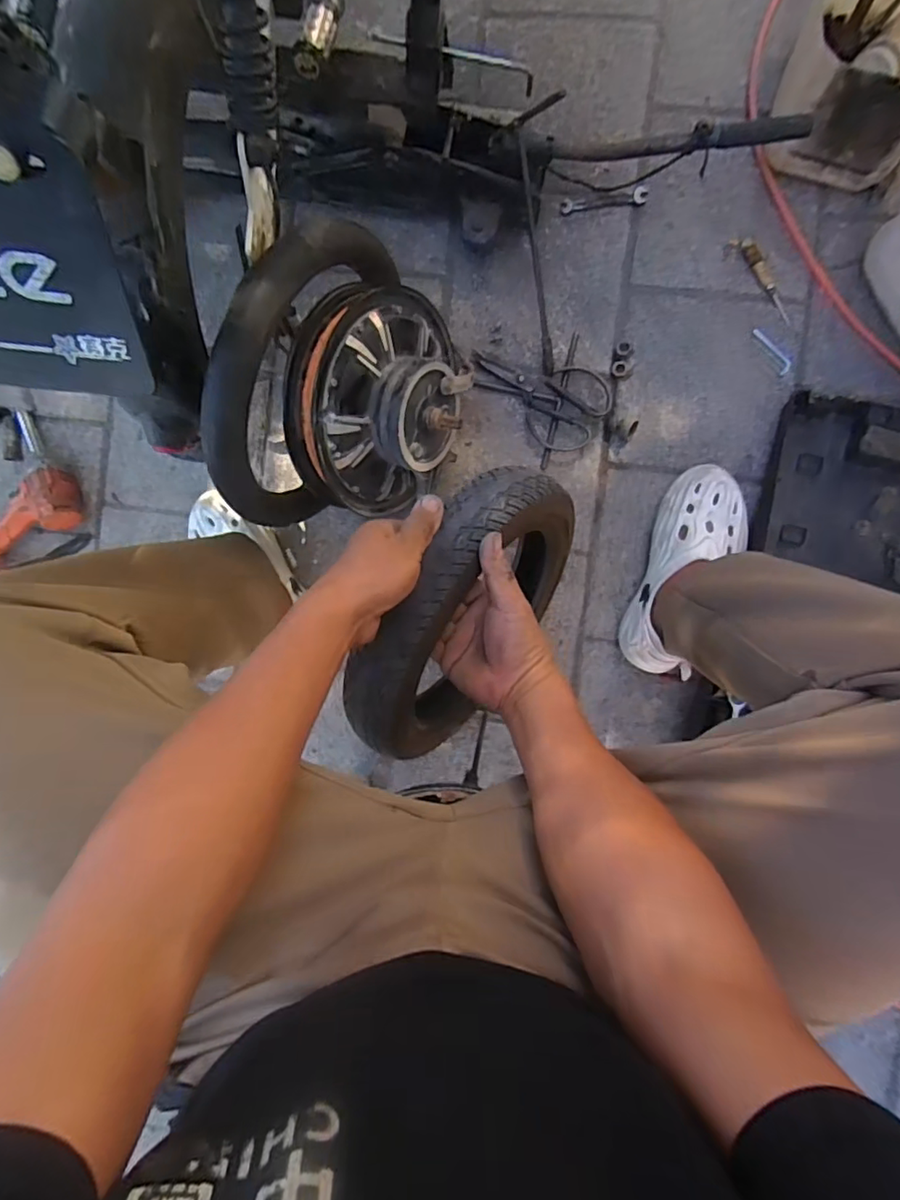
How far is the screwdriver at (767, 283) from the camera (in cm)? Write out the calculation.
Edges: (743, 239), (791, 326)
Actual span parallel to the image plane ≈ 13.9 cm
Apparent span = √((791 - 743)² + (326 - 239)²) = 99 px
Focal length ≈ 570 px
Distance from the camera = focal length × actual span / apparent span = 570 × 13.9 / 99 = 80.0 cm
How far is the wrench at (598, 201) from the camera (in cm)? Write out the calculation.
Edges: (559, 211), (648, 195)
Actual span parallel to the image plane ≈ 13.1 cm
Apparent span = √((648 - 559)² + (211 - 195)²) = 90 px
Distance from the camera = focal length × actual span / apparent span = 570 × 13.1 / 90 = 83.0 cm
